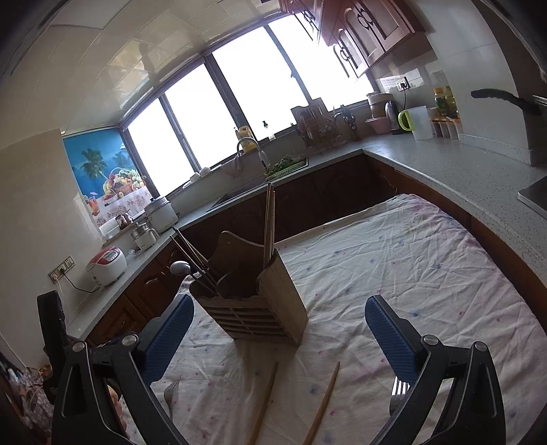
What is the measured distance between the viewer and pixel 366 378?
198mm

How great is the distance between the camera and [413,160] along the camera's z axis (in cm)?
58.2

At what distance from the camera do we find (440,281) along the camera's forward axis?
0.253 meters

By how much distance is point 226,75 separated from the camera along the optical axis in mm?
1595

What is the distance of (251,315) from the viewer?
0.284 metres

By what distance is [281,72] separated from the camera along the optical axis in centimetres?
153.0

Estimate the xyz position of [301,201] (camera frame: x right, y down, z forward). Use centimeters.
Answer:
(14.9, -21.3, 131.9)

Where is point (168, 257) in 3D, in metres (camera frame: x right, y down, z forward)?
(-0.777, 0.164, 1.354)

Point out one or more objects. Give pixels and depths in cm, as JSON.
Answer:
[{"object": "wooden utensil holder", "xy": [253, 301], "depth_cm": 26.2}]

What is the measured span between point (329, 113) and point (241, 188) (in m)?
0.967

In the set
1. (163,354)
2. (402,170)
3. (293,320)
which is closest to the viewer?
(163,354)

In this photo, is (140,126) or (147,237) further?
(140,126)

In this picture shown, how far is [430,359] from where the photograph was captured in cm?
5.0

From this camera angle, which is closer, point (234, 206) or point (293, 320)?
point (293, 320)

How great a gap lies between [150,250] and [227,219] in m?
0.627

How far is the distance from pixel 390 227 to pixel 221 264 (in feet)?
1.229

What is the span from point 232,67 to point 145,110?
113.1 centimetres

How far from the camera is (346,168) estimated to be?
1.173 m
